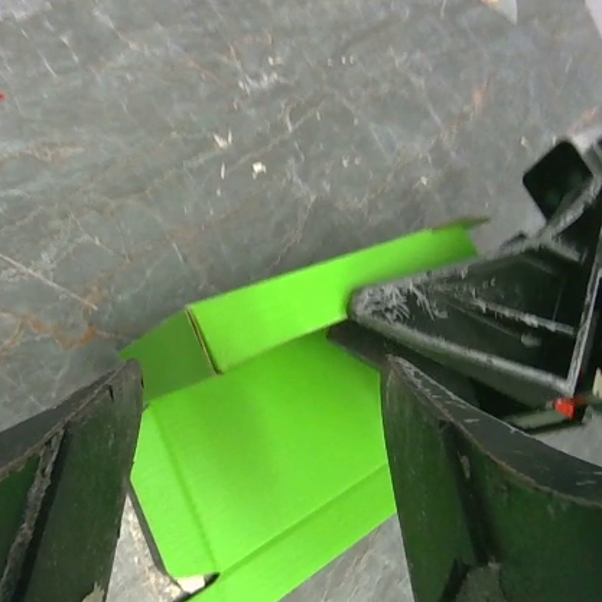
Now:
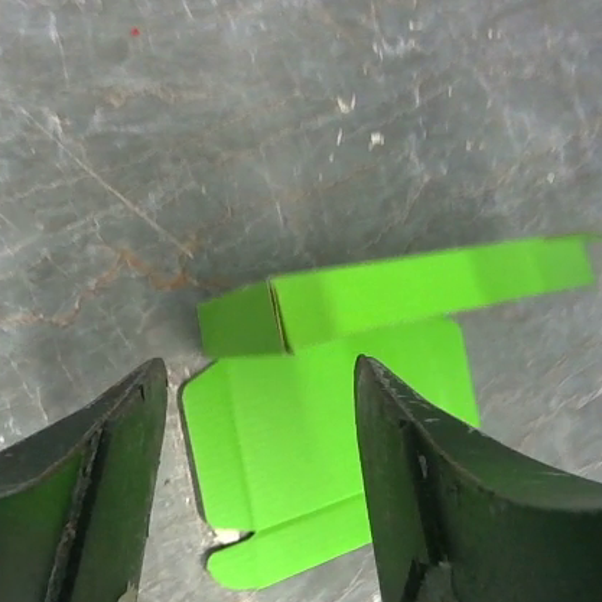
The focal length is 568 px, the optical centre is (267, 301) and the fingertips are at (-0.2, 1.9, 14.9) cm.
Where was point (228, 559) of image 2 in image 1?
out of view
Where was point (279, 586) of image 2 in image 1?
out of view
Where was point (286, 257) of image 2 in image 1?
[192, 293]
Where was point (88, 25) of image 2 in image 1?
out of view
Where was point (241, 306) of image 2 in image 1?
[162, 339]
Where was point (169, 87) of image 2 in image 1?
[45, 145]
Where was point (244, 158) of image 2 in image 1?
[133, 203]
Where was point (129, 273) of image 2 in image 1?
[33, 337]
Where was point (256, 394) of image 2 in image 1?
[194, 431]
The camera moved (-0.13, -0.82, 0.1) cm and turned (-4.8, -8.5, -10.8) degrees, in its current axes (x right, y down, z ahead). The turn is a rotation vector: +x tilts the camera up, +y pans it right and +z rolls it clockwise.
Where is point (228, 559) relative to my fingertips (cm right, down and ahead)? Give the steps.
Same point in image 1: out of view, so can't triangulate
Depth by eye: about 24.5 cm
Right of the camera = (x - centre x) * depth / focal length = (228 - 267) * 24.5 / 568 = -1.7 cm
Down from the camera = (y - centre y) * depth / focal length = (559 - 301) * 24.5 / 568 = 11.1 cm
From the fingertips = (right, down, depth) - fingertips = (-1.7, 11.1, 24.5) - (-0.2, 1.9, 14.9) = (-1.5, 9.2, 9.6) cm
Would closing now pinch that exact spot? no
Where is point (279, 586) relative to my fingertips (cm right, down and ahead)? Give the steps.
Same point in image 1: out of view, so can't triangulate
Depth by eye: about 25.5 cm
Right of the camera = (x - centre x) * depth / focal length = (279 - 267) * 25.5 / 568 = 0.5 cm
Down from the camera = (y - centre y) * depth / focal length = (586 - 301) * 25.5 / 568 = 12.8 cm
From the fingertips = (right, down, depth) - fingertips = (0.5, 12.8, 25.5) - (-0.2, 1.9, 14.9) = (0.7, 10.9, 10.6) cm
Would closing now pinch that exact spot? no
